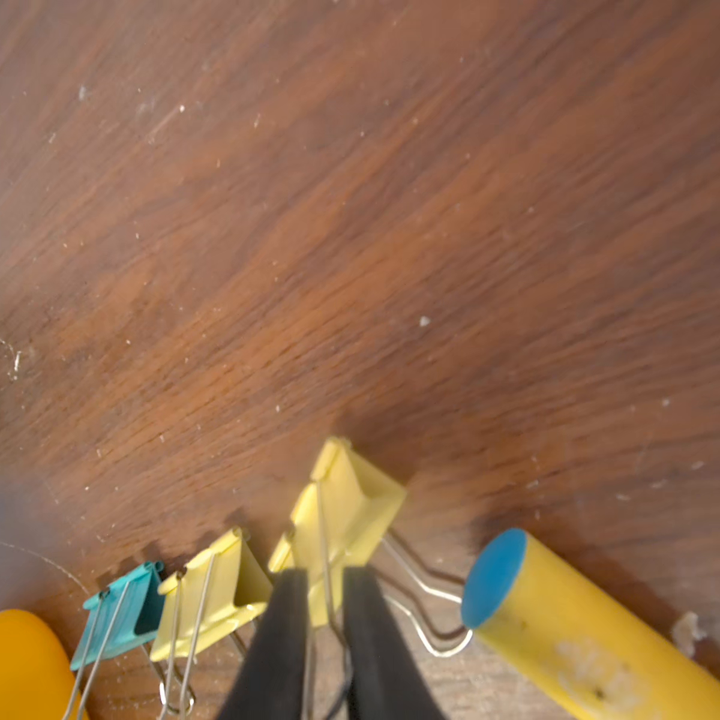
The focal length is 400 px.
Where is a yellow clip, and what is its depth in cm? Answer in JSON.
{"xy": [362, 496], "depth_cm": 10.9}
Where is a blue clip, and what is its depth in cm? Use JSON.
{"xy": [141, 606], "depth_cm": 15.6}
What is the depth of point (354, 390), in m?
0.12
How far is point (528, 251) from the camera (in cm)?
10.0
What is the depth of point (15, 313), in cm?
20.8
